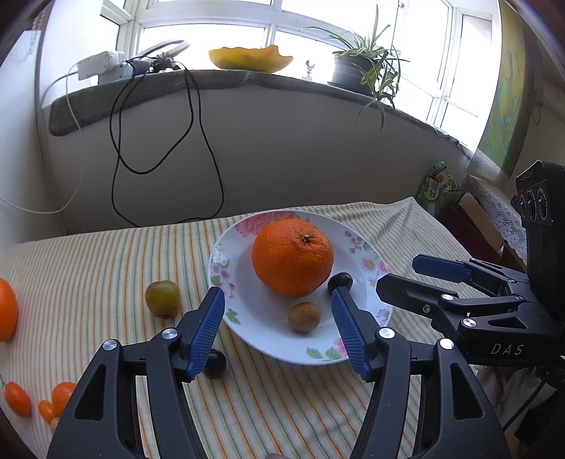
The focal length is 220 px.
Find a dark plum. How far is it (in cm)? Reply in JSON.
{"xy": [339, 281], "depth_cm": 19.8}
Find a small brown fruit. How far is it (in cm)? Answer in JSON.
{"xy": [304, 316], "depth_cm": 16.4}
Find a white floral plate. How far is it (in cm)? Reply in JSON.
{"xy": [226, 275], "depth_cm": 18.3}
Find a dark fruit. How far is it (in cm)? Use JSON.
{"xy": [214, 364], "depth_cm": 13.0}
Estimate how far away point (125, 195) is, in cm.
37.4
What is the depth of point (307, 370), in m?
0.15
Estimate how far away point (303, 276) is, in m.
0.17
